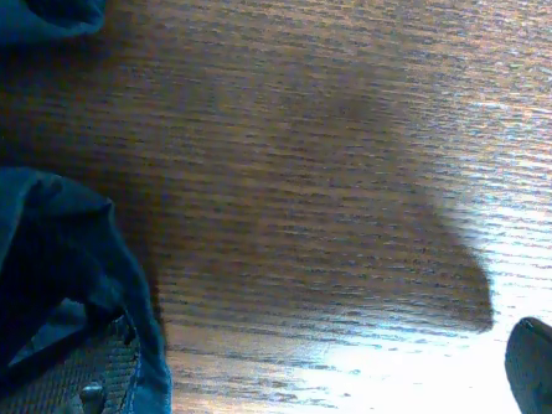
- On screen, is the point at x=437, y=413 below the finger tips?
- Yes
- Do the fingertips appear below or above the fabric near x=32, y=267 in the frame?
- Below
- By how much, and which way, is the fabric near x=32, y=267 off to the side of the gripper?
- Left: 6.3 cm
